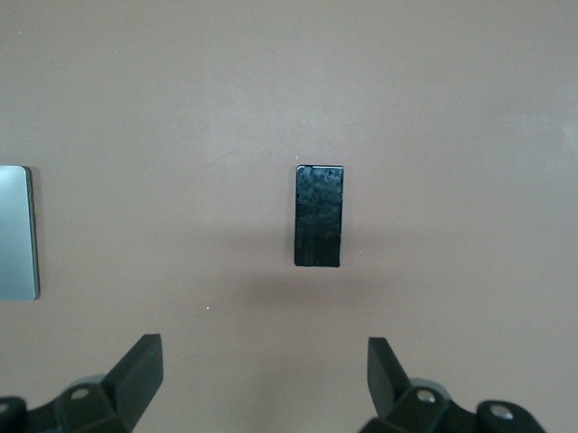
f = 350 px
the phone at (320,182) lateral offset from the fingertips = Right: 2 inches
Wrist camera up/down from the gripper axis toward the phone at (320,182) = Up
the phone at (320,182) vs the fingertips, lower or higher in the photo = Higher
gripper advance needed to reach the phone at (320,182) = 15 inches
